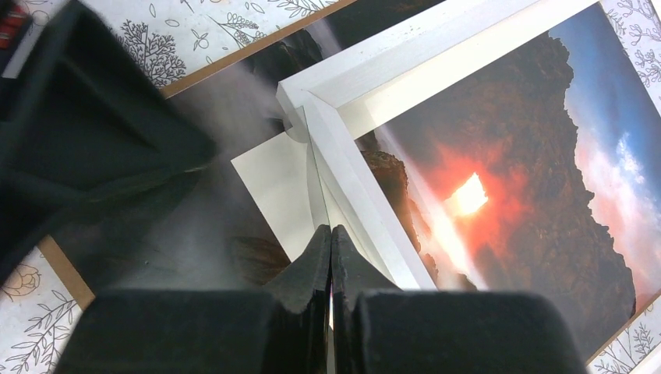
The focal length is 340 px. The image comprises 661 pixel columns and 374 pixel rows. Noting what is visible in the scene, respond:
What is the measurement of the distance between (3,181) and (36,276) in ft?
0.416

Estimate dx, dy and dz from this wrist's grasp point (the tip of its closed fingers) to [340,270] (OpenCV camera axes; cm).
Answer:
(0.3, 0.4, -5.7)

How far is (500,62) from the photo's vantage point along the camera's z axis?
0.779 feet

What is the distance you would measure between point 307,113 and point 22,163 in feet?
0.373

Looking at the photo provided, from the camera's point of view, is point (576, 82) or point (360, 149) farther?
point (576, 82)

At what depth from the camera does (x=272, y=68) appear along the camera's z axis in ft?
0.659

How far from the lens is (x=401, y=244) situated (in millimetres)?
183

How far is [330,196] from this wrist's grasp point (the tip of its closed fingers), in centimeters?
4.5

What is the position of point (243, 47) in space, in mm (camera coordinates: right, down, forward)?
(-53, -85, 199)

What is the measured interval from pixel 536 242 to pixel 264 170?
195 millimetres

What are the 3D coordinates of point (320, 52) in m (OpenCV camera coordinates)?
(-0.008, -0.085, 0.208)

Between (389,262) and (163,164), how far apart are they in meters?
0.118

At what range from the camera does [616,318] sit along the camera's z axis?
24.9cm

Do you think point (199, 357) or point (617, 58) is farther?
point (617, 58)

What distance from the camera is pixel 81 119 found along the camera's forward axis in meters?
0.109

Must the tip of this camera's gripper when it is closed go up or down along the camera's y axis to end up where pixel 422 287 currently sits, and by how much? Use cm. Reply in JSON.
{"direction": "down", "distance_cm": 3.5}

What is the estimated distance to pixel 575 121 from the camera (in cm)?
25.0

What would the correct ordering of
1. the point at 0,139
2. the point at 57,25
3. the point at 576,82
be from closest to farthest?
the point at 0,139, the point at 57,25, the point at 576,82

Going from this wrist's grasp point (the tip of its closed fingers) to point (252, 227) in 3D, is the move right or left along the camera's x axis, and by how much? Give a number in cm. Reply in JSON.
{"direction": "left", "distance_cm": 4.6}

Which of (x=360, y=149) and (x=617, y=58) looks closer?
(x=360, y=149)

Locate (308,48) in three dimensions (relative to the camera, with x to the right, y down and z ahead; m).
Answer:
(-0.016, -0.087, 0.206)

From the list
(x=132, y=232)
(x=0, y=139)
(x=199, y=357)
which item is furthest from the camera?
(x=132, y=232)

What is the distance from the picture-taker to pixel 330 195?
0.193 meters

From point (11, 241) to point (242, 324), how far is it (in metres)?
0.082

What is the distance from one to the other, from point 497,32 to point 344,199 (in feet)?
0.566

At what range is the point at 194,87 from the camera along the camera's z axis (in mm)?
191

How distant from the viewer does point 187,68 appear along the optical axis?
0.631 ft
